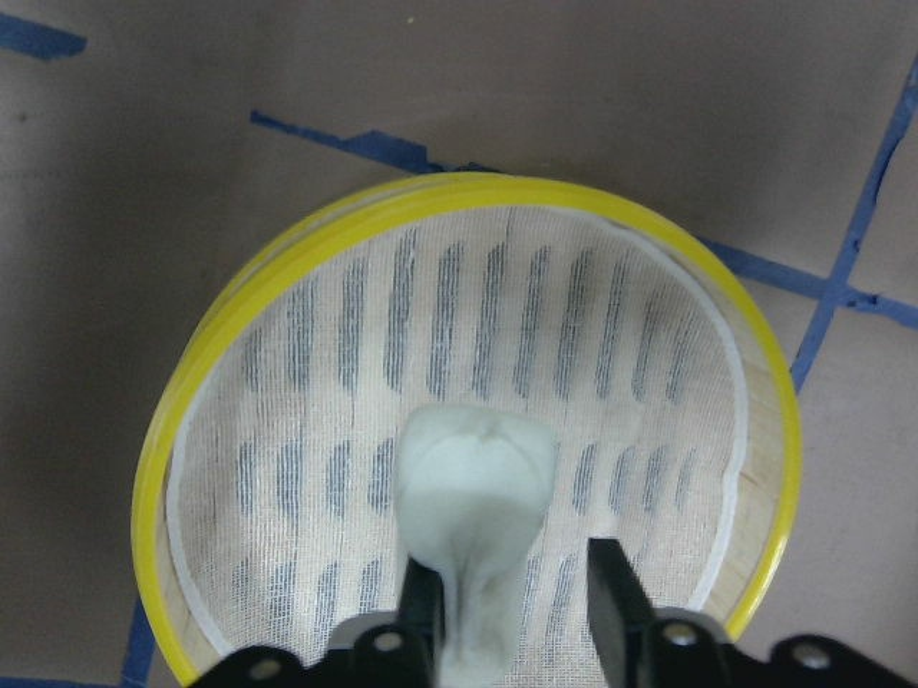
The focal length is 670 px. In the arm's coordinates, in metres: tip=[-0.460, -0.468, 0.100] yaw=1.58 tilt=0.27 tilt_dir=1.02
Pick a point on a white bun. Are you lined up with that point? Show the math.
White bun: at (476, 473)
Going straight down, the gripper lands at: (508, 572)
Error right in the image ≈ -0.004 m
Error up in the image ≈ 0.021 m
Image right, in the arm's axes = (cos(yaw), sin(yaw)) = (cos(1.58), sin(1.58)) = (-0.009, 1.000)
Image up, in the arm's axes = (-sin(yaw), cos(yaw)) = (-1.000, -0.009)
Move = error right × image right + error up × image up = -0.004 × (-0.009, 1.000) + 0.021 × (-1.000, -0.009) = (-0.021, -0.004) m
New position = tip + move = (-0.460, -0.468) + (-0.021, -0.004) = (-0.481, -0.472) m
Distance to move = √((-0.021)² + (-0.004)²) = 0.021 m
Lined up (within 0.02 m)? 0.021 ≥ 0.02, so no
